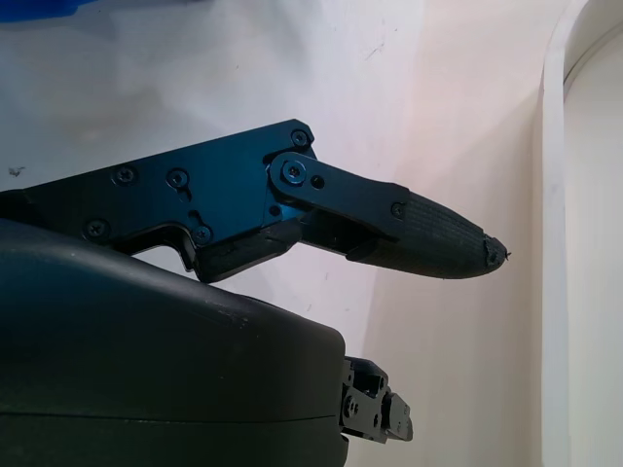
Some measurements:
Depth comparison of the spot at pixel column 509, row 100 and the spot at pixel column 57, row 176: the farther is the spot at pixel column 509, row 100.
The depth at the spot at pixel column 226, row 268 is 83 millimeters.
Taking the spot at pixel column 58, row 82 as the reference, the spot at pixel column 497, row 200 is farther away by 714 millimeters.
From the lens, the spot at pixel column 540, row 242 is about 662 millimeters away.
The spot at pixel column 604, row 335 has a depth from the camera of 695 millimeters.
In the real scene, the spot at pixel column 226, row 268 and the spot at pixel column 57, row 176 are separated by 133 millimeters, point to point.
